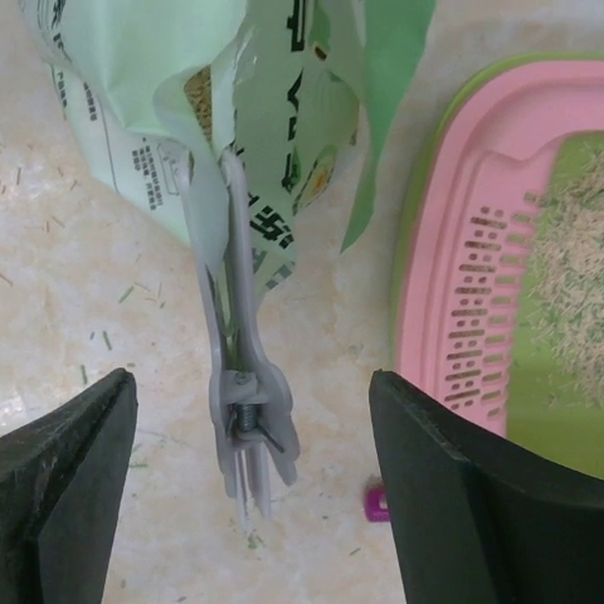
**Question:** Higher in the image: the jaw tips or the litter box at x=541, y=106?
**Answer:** the litter box at x=541, y=106

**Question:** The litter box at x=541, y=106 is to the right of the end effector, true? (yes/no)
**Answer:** yes

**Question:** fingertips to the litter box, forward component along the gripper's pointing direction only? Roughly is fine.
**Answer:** 18 cm

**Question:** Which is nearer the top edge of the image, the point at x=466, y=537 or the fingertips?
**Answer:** the fingertips

